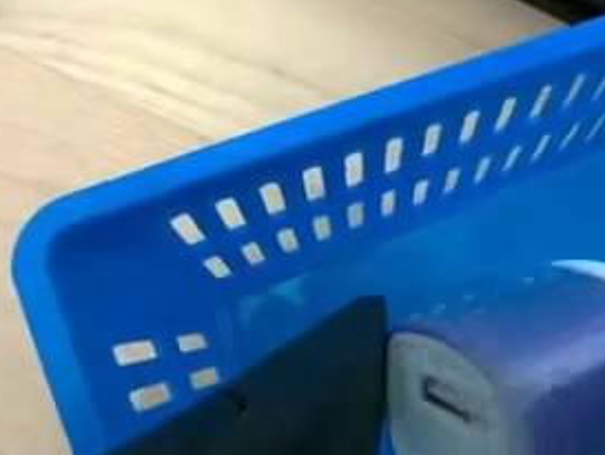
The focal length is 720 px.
<question>From this vantage point, how far off is the point at (326, 447)?</question>
<answer>0.077 m</answer>
<question>From this vantage point, how far off is the point at (302, 309)?</question>
<answer>0.153 m</answer>
<question>From this vantage point, how far off is the point at (74, 43)?</question>
<answer>0.167 m</answer>
